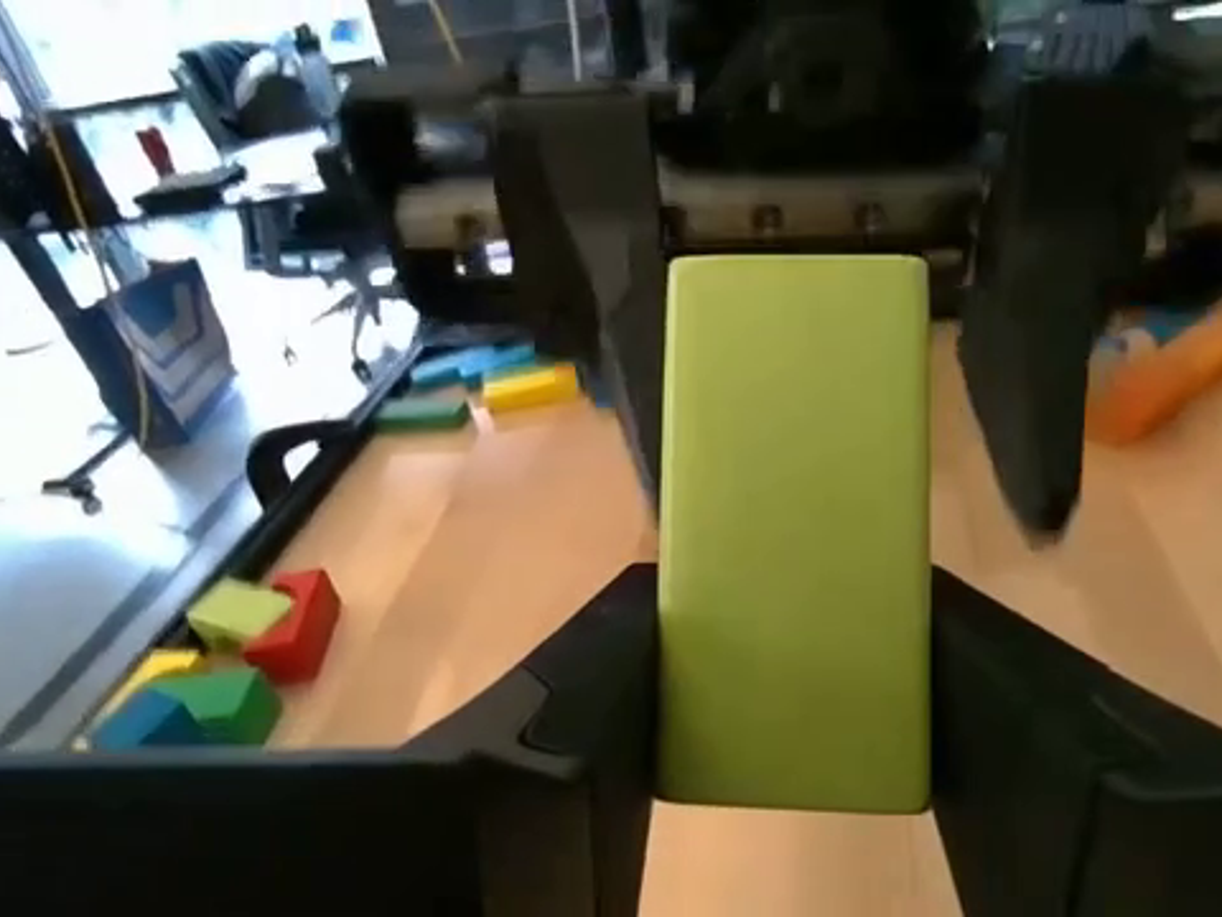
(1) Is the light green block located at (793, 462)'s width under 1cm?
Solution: Nope.
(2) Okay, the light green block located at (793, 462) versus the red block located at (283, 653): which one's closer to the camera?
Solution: light green block
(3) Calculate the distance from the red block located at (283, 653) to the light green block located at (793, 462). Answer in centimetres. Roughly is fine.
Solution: 41
